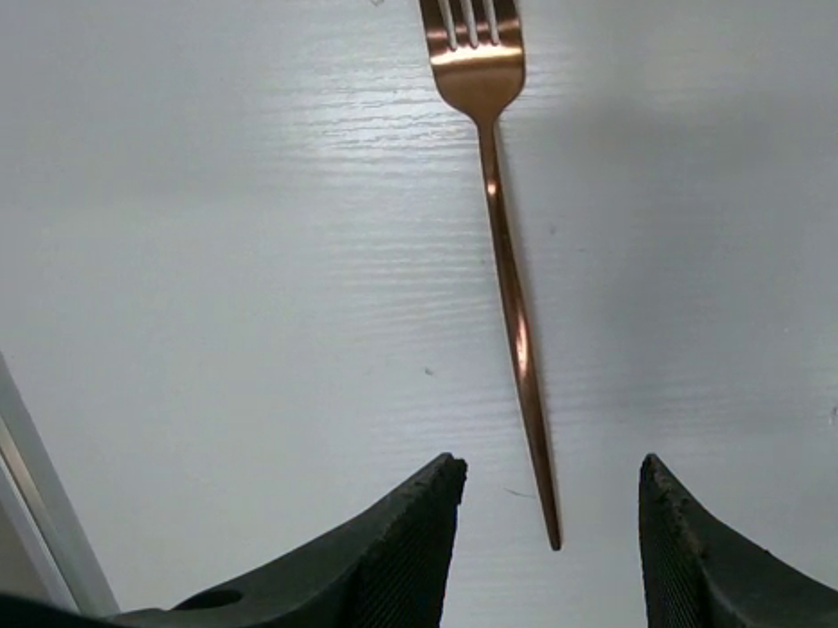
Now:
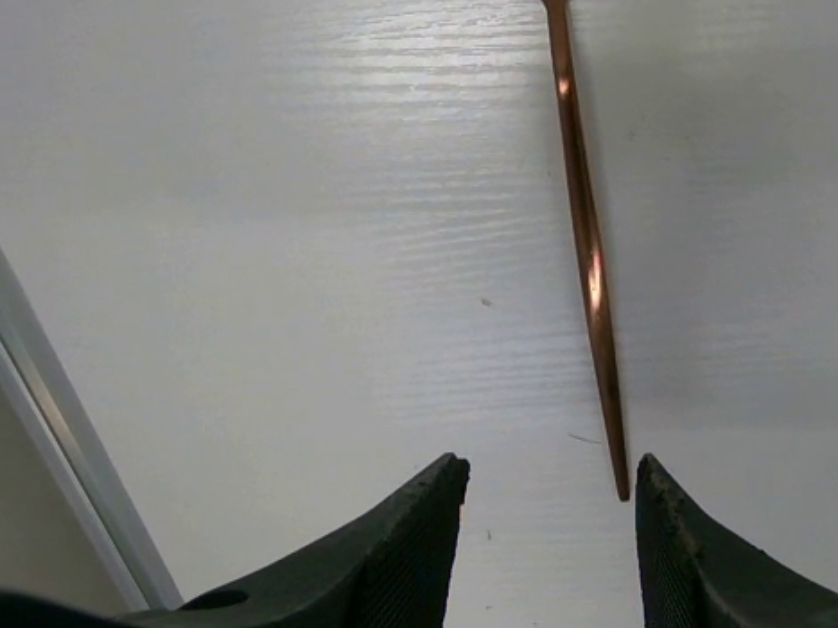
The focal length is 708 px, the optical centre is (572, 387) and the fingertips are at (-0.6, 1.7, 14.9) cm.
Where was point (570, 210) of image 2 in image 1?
[500, 292]
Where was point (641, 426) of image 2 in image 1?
[568, 481]
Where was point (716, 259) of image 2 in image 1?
[629, 335]
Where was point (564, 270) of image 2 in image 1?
[496, 344]
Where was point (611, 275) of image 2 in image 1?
[537, 348]
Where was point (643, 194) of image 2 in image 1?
[563, 280]
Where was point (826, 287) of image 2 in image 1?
[727, 359]
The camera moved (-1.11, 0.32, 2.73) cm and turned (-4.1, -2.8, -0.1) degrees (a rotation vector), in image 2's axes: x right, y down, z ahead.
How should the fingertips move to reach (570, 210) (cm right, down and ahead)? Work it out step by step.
Match in image 1: (500, 292)
Lens distortion: small
With the camera's turn undone = (500, 292) rotated by (4.1, 2.8, 0.1) degrees = (534, 240)
Parallax in x = 534 - 570 = -36 px
Pixels from centre = 534 - 572 = -38 px
Depth = (focal length · move right - pixels from centre · move ahead) / parallax = (708 · (-1.11) - (-38) · 2.73) / (-36) = (-785.88 - (-103.74)) / (-36) = -682.14 / (-36) = 18.9 cm
Right of the camera = (x - centre x) · depth / focal length = (570 - 572) · 18.9 / 708 = -0.1 cm
Down from the camera = (y - centre y) · depth / focal length = (210 - 387) · 18.9 / 708 = -4.7 cm
From the fingertips = (right, down, depth) - fingertips = (-0.1, -4.7, 18.9) - (-0.6, 1.7, 14.9) = (0.5, -6.4, 4.0) cm
Between the fingers? no
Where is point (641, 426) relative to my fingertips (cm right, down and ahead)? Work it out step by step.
Match in image 1: (568, 481)
Lens distortion: small
With the camera's turn undone = (568, 481) rotated by (4.1, 2.8, 0.1) degrees = (602, 430)
Parallax in x = 602 - 641 = -39 px
Pixels from centre = 602 - 572 = 30 px
Depth = (focal length · move right - pixels from centre · move ahead) / parallax = (708 · (-1.11) - 30 · 2.73) / (-39) = (-785.88 - 81.9) / (-39) = -867.78 / (-39) = 22.3 cm
Right of the camera = (x - centre x) · depth / focal length = (641 - 572) · 22.3 / 708 = 2.2 cm
Down from the camera = (y - centre y) · depth / focal length = (426 - 387) · 22.3 / 708 = 1.2 cm
From the fingertips = (right, down, depth) - fingertips = (2.2, 1.2, 22.3) - (-0.6, 1.7, 14.9) = (2.8, -0.5, 7.4) cm
Between the fingers? no
